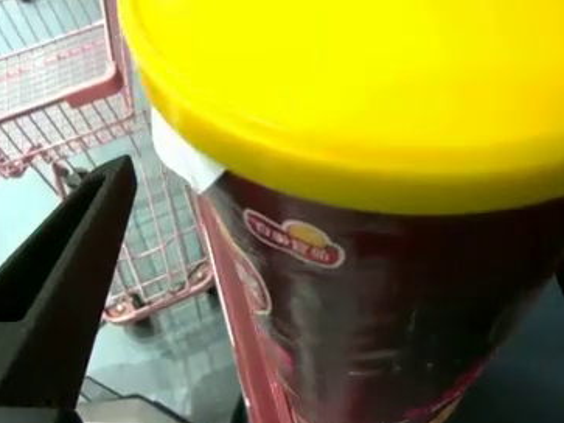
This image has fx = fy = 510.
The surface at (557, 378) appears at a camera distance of 22.7 centimetres.
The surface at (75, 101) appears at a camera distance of 69.9 centimetres.
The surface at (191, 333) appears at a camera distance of 123.4 centimetres.
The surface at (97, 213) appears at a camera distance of 10.2 centimetres.
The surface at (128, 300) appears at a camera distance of 124.0 centimetres.
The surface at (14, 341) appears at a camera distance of 7.6 centimetres.
